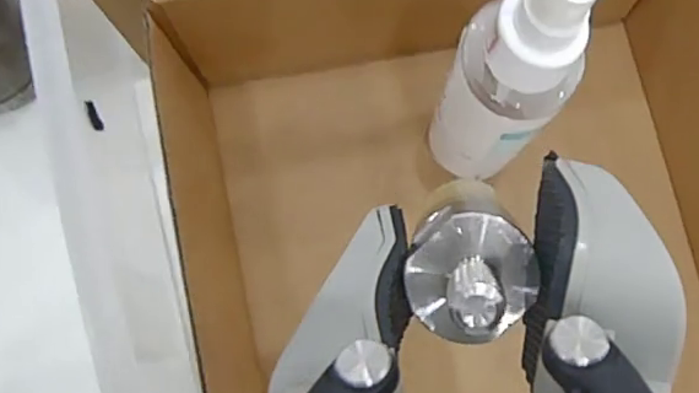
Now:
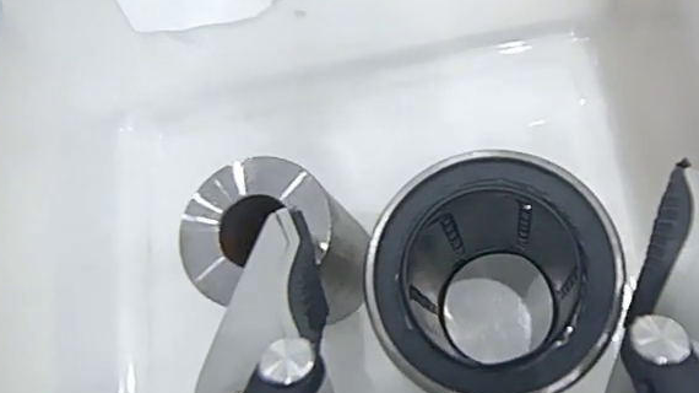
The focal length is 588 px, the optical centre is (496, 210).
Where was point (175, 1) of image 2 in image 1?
out of view
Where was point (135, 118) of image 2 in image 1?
out of view
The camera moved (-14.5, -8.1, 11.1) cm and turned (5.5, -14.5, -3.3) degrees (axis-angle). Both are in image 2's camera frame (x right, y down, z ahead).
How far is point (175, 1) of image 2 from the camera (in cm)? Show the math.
Match in image 1: out of view, so can't triangulate
Depth ≈ 16.2 cm
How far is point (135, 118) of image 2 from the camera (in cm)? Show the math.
Match in image 1: out of view, so can't triangulate
Depth ≈ 20.5 cm
